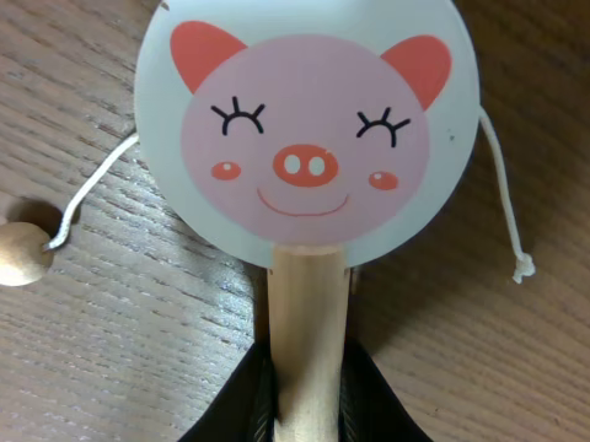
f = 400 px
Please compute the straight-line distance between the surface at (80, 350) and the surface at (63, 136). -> 5.5 cm
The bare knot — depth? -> 8.1 cm
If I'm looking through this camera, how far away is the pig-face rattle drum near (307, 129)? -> 5.9 cm
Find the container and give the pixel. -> I can't tell, because I don't see any container.
